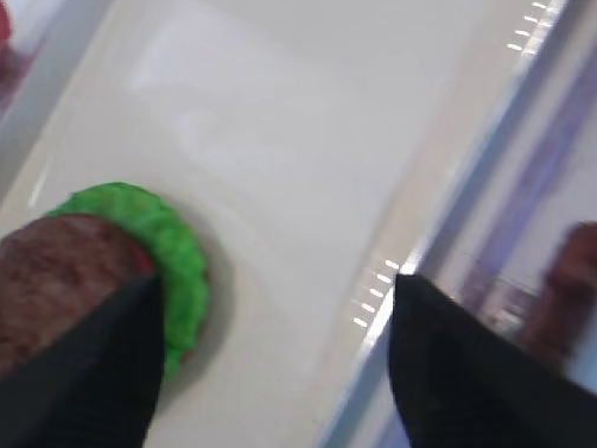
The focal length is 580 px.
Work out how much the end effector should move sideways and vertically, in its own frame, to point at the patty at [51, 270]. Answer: You'd move 100 millimetres to the left and 60 millimetres down.
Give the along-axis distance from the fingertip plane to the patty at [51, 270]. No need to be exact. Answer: Roughly 125 millimetres ahead of the tips.
